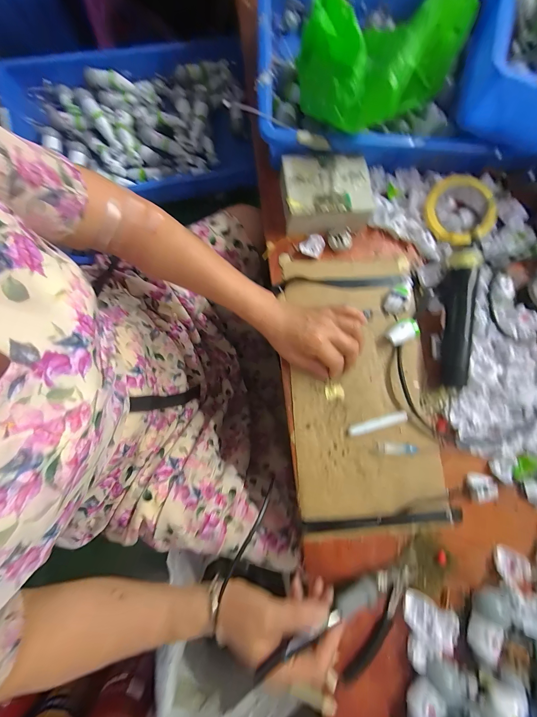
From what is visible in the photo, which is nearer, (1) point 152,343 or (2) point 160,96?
(1) point 152,343

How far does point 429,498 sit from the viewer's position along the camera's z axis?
1.222 ft

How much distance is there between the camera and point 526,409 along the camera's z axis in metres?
0.385

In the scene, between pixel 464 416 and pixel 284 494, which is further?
pixel 284 494

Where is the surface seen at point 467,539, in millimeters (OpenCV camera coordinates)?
(253, 225, 368)

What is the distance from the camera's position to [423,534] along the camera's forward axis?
36.5 centimetres

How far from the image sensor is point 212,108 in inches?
25.41

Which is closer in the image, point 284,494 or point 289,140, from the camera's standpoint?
point 289,140

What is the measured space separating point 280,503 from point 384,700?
22.5 cm

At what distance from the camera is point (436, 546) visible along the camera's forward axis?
36.4cm

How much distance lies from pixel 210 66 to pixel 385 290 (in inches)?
29.48

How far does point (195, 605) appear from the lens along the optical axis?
31.2cm

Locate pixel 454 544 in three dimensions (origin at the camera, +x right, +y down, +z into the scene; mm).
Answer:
(234, 229, 366)

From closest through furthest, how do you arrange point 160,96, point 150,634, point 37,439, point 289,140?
point 37,439, point 150,634, point 289,140, point 160,96

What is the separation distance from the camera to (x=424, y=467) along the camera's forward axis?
0.375 metres

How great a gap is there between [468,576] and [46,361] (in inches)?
19.87

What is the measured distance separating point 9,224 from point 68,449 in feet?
0.507

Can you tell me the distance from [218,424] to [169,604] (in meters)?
0.247

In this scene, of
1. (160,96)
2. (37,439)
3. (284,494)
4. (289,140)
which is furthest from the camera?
(160,96)

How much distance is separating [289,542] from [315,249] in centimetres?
41.9

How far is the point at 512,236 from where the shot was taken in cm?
41.1

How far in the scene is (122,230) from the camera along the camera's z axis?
312mm

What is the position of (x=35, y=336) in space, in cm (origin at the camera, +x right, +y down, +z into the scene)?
(-15.7, -1.7, 19.7)
